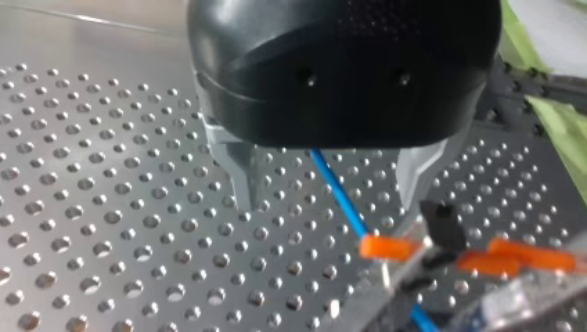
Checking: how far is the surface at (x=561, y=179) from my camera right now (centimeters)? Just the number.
32.8
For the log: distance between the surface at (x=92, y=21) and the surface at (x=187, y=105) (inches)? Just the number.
4.6
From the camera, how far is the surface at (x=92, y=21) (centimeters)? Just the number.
33.2
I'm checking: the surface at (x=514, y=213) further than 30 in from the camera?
no
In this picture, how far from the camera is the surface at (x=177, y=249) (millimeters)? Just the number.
225
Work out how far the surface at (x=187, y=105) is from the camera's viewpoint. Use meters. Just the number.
0.298
